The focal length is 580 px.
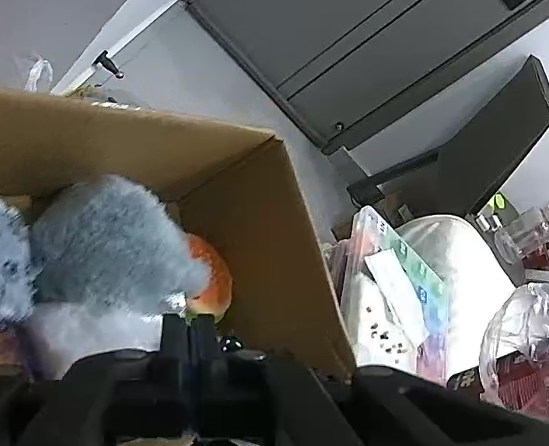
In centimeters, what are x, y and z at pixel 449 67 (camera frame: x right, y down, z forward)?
(56.9, -48.2, 173.7)

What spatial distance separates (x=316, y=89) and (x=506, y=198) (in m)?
0.780

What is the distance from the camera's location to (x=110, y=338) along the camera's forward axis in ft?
0.779

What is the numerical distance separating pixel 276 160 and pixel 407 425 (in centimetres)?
26.9

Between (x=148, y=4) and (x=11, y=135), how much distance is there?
3.493 ft

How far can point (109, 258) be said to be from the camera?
0.241m

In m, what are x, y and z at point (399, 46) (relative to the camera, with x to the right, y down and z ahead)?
(0.407, -0.549, 1.747)

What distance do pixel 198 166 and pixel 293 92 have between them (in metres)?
1.661

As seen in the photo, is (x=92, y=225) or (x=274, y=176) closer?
(x=92, y=225)

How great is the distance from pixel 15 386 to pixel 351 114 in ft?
6.318

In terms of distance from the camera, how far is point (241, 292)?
0.354 meters

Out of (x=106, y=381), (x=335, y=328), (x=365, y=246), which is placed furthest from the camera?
(x=365, y=246)

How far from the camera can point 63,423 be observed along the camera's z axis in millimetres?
75

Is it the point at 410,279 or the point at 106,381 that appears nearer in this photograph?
the point at 106,381

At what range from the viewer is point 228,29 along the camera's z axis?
187.1 centimetres

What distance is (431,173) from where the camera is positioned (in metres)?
1.828

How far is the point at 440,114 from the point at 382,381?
1875 mm

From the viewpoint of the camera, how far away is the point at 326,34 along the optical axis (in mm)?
1790

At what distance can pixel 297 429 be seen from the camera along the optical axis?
0.262 ft

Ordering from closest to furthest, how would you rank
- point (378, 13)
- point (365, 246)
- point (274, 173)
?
point (274, 173)
point (365, 246)
point (378, 13)

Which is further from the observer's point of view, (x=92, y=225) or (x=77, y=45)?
(x=77, y=45)

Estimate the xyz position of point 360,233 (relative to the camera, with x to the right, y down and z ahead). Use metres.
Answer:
(0.069, 0.009, 0.462)

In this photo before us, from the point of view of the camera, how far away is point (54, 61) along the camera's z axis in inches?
39.04
